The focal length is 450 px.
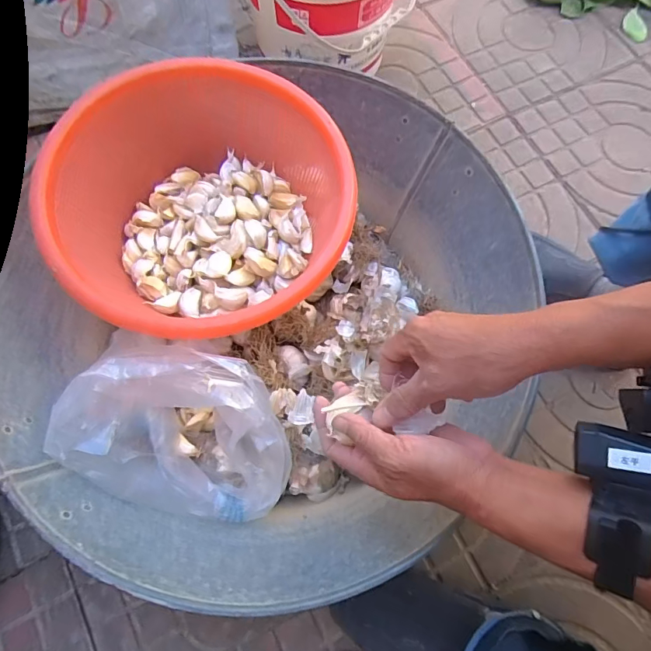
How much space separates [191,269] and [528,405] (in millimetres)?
426

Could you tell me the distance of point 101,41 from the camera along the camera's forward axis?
26.67 inches

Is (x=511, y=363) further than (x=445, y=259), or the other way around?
(x=445, y=259)

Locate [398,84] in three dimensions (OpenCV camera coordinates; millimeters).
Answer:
(134, -440, 819)

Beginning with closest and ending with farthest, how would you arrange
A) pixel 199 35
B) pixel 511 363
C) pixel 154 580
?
pixel 511 363 → pixel 154 580 → pixel 199 35

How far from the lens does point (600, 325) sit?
11.27 inches

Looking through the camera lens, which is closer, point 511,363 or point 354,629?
point 511,363

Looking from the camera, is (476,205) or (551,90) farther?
(551,90)

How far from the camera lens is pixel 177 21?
2.251 ft

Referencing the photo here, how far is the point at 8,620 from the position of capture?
541 millimetres

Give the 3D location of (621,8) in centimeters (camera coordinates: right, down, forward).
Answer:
(57.5, -61.6, 87.4)

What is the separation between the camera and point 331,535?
47.5 centimetres

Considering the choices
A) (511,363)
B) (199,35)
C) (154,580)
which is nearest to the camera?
(511,363)

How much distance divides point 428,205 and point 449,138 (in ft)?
0.31

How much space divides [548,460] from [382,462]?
14.84 inches

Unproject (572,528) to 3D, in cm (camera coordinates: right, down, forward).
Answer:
(15.9, 13.1, 28.9)

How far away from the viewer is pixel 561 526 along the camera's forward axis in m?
0.29

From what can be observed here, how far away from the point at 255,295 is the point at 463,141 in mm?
310

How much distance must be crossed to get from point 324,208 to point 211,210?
0.516 feet

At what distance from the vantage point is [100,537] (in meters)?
0.42

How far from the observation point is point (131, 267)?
1.879 feet

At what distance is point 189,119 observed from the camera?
574 millimetres

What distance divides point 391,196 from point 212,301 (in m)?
0.30
